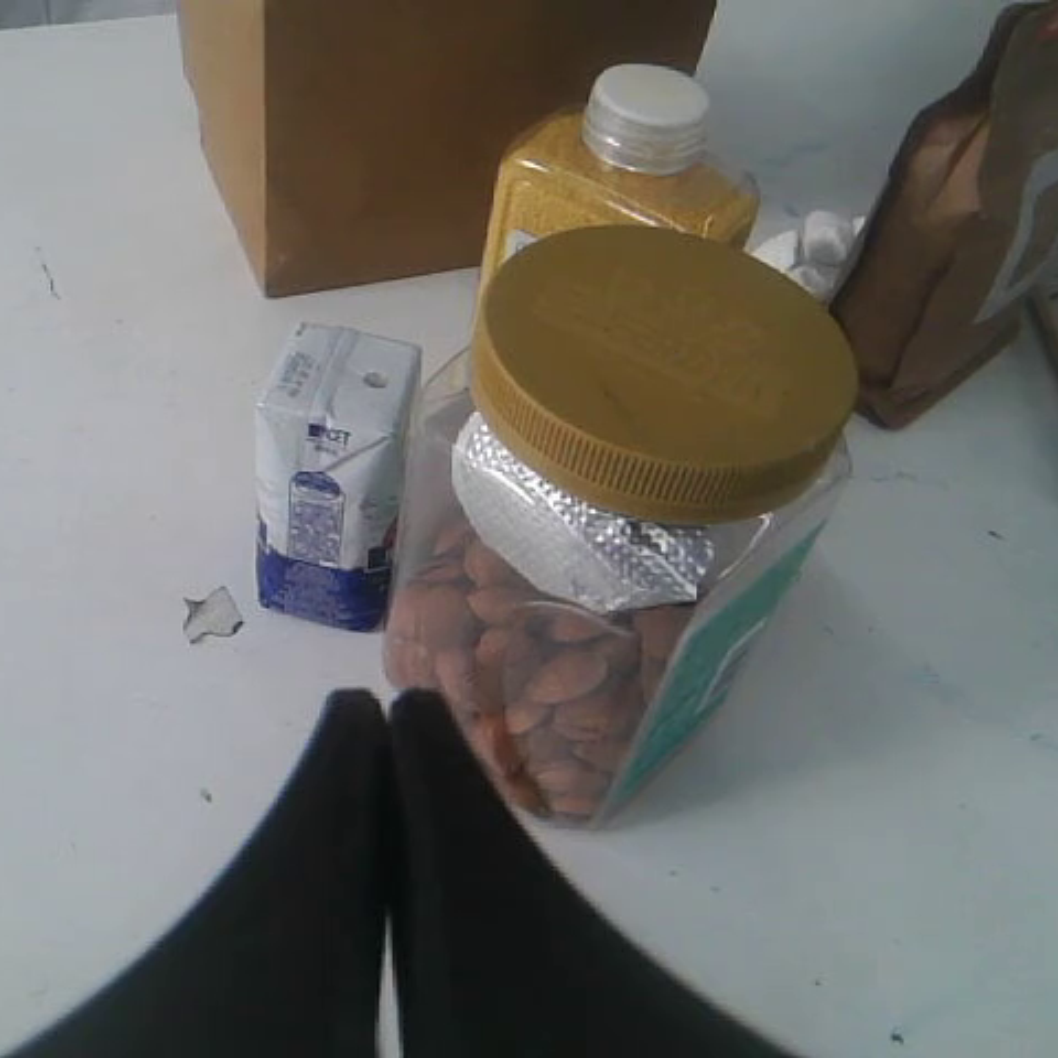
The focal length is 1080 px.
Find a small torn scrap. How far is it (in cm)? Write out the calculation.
Location: (208, 611)
Edge pixels: (182, 620), (239, 608)
Size in the image = √((239 - 182)² + (620 - 608)²) = 58 px
True size ≈ 2.0 cm
Distance from the camera = focal length · true size / size in the image = 1080 · 2.0 / 58 = 37.2 cm
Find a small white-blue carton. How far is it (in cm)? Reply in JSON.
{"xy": [333, 472], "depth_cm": 32.7}
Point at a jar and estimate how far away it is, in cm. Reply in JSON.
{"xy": [638, 505], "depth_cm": 24.5}
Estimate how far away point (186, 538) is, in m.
0.407
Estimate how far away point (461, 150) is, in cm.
50.0
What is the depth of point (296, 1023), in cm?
6.1
